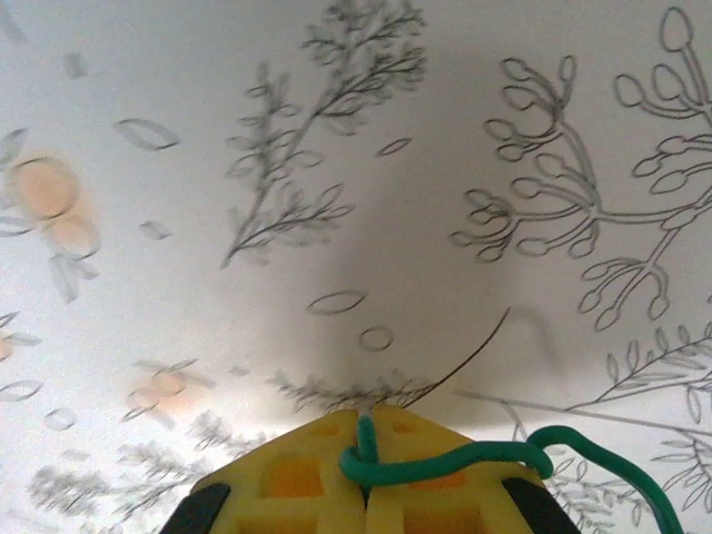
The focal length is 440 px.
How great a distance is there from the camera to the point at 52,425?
0.10m

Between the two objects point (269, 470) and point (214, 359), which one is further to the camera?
point (214, 359)

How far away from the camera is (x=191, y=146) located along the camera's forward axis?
0.07 meters

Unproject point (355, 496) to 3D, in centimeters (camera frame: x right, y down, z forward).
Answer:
(-0.1, 3.2, 6.1)

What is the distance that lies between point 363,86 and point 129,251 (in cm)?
5.4

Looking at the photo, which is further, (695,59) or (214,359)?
(214,359)

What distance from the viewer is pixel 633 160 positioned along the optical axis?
71 millimetres

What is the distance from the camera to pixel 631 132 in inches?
2.75

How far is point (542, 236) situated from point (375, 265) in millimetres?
30

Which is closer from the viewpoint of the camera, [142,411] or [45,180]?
[45,180]

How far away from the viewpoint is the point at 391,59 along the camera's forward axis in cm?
6.8

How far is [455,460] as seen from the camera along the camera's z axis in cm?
6.7

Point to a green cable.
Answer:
(467, 456)

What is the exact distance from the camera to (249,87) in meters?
0.07

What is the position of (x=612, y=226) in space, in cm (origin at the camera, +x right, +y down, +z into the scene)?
(4.5, -0.7, 7.6)

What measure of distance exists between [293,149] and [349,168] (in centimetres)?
1.0

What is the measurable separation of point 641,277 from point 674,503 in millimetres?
62

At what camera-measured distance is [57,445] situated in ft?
0.35
